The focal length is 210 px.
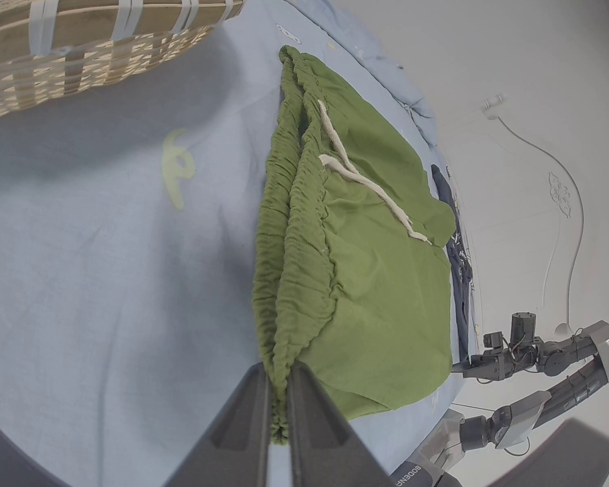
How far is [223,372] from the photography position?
0.311 feet

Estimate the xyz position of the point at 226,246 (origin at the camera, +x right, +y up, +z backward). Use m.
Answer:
(-0.045, -0.001, -0.116)

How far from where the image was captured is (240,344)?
106 mm

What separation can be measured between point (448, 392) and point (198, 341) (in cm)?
58.3

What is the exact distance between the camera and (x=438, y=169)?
677mm

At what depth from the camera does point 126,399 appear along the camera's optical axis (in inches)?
2.30

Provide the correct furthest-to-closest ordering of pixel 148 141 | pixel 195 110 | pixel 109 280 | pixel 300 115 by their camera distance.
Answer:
pixel 300 115
pixel 195 110
pixel 148 141
pixel 109 280

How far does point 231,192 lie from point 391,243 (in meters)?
0.167

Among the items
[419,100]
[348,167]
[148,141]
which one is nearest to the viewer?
[148,141]

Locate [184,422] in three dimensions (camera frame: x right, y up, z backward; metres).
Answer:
(-0.057, -0.089, -0.072)

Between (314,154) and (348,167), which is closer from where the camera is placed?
(314,154)

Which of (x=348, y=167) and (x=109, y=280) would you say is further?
(x=348, y=167)

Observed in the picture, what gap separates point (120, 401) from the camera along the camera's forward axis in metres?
0.056

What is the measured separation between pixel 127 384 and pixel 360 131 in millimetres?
270

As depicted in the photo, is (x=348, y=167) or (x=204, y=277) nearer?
(x=204, y=277)

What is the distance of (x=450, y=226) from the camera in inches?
16.07

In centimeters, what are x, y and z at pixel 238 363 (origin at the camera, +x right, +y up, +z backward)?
(-3.5, -6.6, -10.2)

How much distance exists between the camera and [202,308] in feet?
0.319

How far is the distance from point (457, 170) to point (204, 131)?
4.489 ft

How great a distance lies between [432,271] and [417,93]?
32.40 inches

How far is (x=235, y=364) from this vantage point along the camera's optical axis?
0.100m

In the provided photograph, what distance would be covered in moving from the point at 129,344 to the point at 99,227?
2.22 inches

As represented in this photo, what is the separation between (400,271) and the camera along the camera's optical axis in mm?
213
